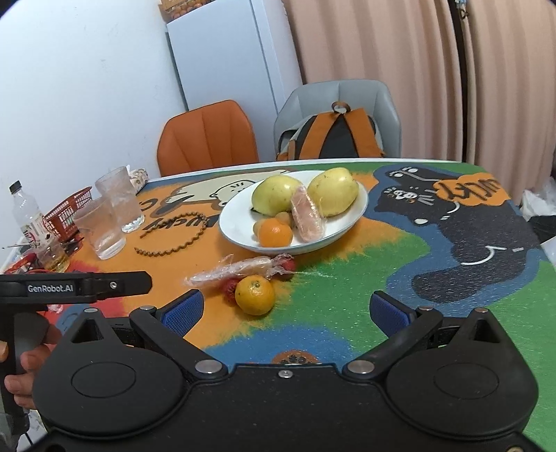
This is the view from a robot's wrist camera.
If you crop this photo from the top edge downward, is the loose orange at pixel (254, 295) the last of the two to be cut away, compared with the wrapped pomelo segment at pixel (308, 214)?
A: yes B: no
A: yes

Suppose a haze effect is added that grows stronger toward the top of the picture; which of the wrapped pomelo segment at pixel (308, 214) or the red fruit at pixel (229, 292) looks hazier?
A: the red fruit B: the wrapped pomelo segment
B: the wrapped pomelo segment

